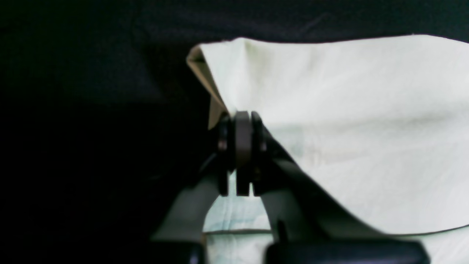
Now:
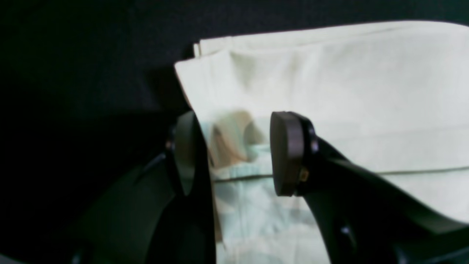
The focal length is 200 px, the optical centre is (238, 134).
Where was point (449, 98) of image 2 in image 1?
[418, 178]
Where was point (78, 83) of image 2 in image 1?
[61, 113]
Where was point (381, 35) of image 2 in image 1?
[379, 121]
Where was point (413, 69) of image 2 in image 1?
[397, 152]
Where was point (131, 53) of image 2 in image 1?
[136, 94]
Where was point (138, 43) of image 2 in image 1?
[147, 85]
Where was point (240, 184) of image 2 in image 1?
[233, 240]
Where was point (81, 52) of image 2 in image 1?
[71, 80]
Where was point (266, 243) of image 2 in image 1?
out of view
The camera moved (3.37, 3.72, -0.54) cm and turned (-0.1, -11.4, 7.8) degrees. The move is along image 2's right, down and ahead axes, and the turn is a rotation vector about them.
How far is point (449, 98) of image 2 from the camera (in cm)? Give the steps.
Same point in image 1: (418, 178)
Lens distortion: too large to triangulate
Depth: about 13.1 cm
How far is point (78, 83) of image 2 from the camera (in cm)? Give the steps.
Same point in image 1: (61, 113)
Lens distortion: small
Without the rotation = (61, 113) rotated by (0.1, 11.4, -7.8) degrees = (121, 134)
Disparity in y = 134 - 83 = 51 px
Pixels from centre = 134 - 134 = 0 px
Depth = (focal length * move down - pixels from centre * move ahead) / disparity = (200 * 3.72 - 0 * (-0.54)) / 51 = (744 - 0) / 51 = 744 / 51 = 14.6 cm
